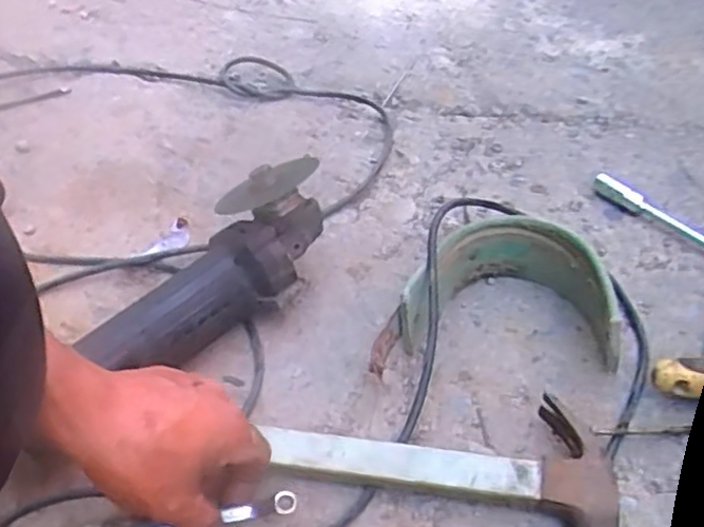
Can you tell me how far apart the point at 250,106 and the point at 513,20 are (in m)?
0.398

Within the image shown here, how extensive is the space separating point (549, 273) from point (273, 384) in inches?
9.83

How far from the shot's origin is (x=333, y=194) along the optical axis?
731 millimetres

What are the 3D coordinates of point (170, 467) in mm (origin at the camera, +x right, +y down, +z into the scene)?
(-99, 111, 396)

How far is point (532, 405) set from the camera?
21.11 inches

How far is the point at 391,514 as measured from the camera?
0.478 meters

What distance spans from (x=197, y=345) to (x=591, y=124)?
509 mm

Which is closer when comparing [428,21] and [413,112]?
[413,112]

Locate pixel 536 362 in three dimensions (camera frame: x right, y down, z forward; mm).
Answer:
(143, 76, 563)

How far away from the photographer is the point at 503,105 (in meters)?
0.835

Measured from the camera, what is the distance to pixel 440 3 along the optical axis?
103.7 centimetres

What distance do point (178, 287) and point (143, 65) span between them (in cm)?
48.6

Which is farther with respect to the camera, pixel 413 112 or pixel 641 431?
pixel 413 112

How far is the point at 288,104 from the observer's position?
855mm

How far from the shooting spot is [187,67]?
0.914 metres

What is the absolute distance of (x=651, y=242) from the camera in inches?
25.99

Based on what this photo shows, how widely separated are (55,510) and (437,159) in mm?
486

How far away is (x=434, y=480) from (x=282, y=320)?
19.7 cm

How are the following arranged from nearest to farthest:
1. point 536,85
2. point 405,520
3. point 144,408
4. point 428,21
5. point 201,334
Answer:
1. point 144,408
2. point 405,520
3. point 201,334
4. point 536,85
5. point 428,21

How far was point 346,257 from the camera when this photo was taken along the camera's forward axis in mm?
660

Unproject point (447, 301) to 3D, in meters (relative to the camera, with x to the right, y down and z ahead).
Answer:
(0.079, 0.032, 0.609)

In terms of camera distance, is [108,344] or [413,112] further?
[413,112]

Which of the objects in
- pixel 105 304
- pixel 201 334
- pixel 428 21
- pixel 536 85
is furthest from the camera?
pixel 428 21
